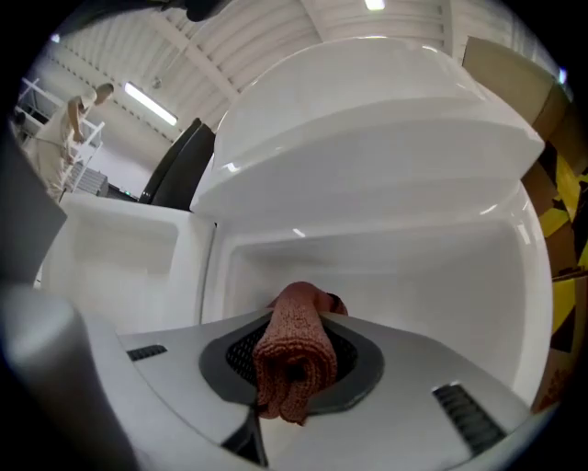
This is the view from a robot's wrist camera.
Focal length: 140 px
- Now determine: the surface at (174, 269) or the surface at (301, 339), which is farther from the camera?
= surface at (174, 269)
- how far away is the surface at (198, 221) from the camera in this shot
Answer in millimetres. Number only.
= 121
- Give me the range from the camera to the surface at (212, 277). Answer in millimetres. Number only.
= 117
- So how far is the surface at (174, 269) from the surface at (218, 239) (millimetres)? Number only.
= 51
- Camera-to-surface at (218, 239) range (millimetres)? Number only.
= 123
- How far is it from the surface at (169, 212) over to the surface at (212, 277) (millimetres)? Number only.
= 81
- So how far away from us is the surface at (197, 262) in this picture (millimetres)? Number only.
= 113
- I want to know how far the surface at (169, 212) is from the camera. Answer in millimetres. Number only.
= 113
